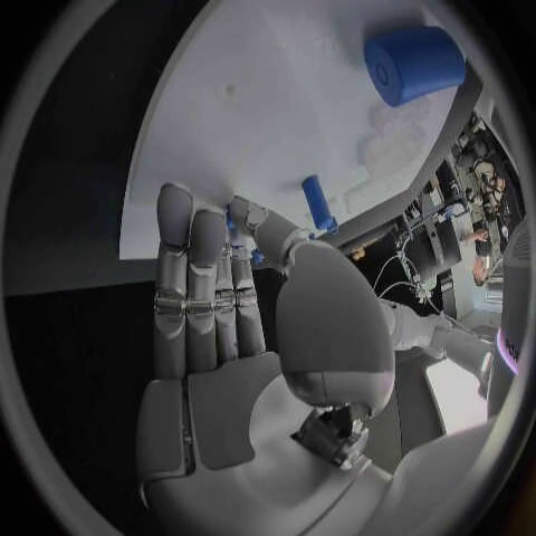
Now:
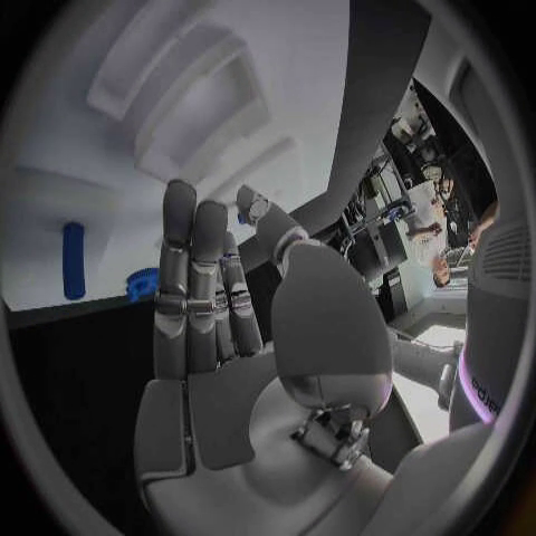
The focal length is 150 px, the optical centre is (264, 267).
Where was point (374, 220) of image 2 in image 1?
[431, 217]
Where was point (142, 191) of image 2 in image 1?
[337, 170]
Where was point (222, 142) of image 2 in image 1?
[384, 155]
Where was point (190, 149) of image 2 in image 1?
[372, 155]
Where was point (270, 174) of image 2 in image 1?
[389, 176]
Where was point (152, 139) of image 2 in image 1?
[365, 144]
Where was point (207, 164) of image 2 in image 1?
[371, 165]
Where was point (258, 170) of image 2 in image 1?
[387, 172]
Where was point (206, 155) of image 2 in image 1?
[374, 160]
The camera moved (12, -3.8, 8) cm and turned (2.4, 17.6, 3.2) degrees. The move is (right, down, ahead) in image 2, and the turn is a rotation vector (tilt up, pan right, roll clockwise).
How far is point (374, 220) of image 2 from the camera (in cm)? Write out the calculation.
In image 1: (431, 217)
Lens distortion: too large to triangulate
Depth by eye ≈ 99.2 cm
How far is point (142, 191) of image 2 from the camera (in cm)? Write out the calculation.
In image 1: (337, 170)
Lens distortion: too large to triangulate
Depth by eye ≈ 8.4 cm
